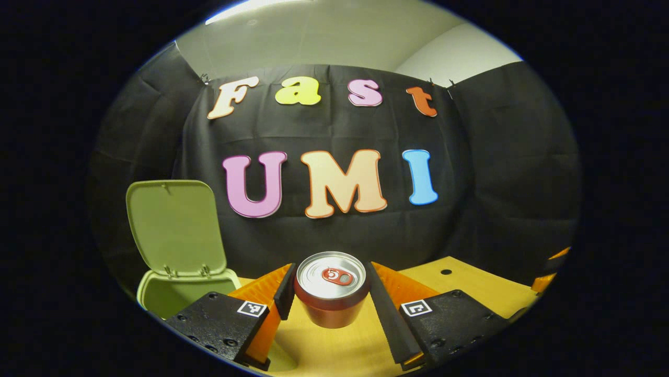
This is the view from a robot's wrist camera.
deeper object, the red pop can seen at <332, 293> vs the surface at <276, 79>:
surface at <276, 79>
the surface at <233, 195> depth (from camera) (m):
0.61
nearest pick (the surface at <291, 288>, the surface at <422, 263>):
surface at <291, 288>
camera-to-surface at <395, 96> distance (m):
0.72
